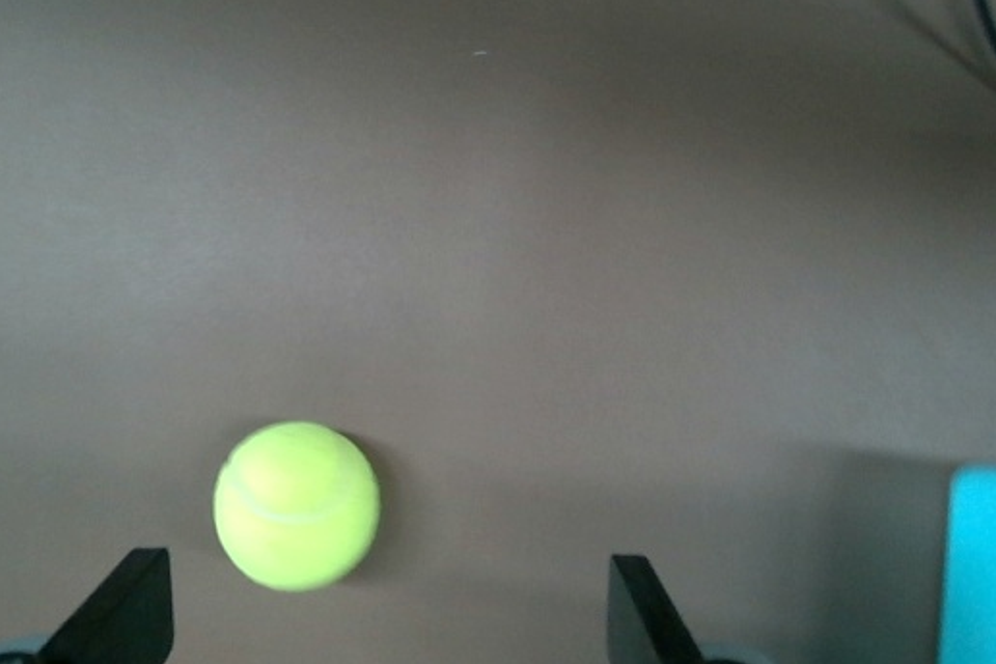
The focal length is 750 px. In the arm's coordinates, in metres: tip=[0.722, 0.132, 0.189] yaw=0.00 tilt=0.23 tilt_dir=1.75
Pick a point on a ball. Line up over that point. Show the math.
Ball: at (296, 498)
Where the gripper would land: (436, 468)
Offset right in the picture ≈ -0.057 m
Offset up in the picture ≈ -0.007 m
Picture right, in the arm's axes = (cos(yaw), sin(yaw)) = (cos(0.00), sin(0.00)) = (1.000, 0.000)
Picture up, in the arm's axes = (-sin(yaw), cos(yaw)) = (0.000, 1.000)
Move = offset right × picture right + offset up × picture up = -0.057 × (1.000, 0.000) + (-0.007) × (0.000, 1.000) = (-0.057, -0.007) m
Goal = tip + move = (0.722, 0.132) + (-0.057, -0.007) = (0.665, 0.125) m
Distance to move = √((-0.057)² + (-0.007)²) = 0.057 m
Lined up before moving (within 0.02 m)? 0.057 ≥ 0.02, so no
